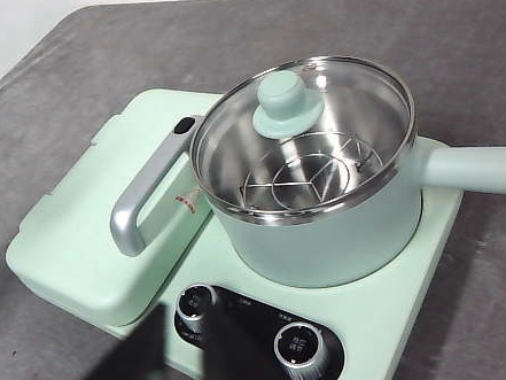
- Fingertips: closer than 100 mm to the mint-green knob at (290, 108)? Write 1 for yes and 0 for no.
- 0
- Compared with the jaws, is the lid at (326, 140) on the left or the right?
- Right.
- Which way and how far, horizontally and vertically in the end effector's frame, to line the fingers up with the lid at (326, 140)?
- 115 mm to the right and 38 mm down.
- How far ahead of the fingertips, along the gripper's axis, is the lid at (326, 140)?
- 295 mm.
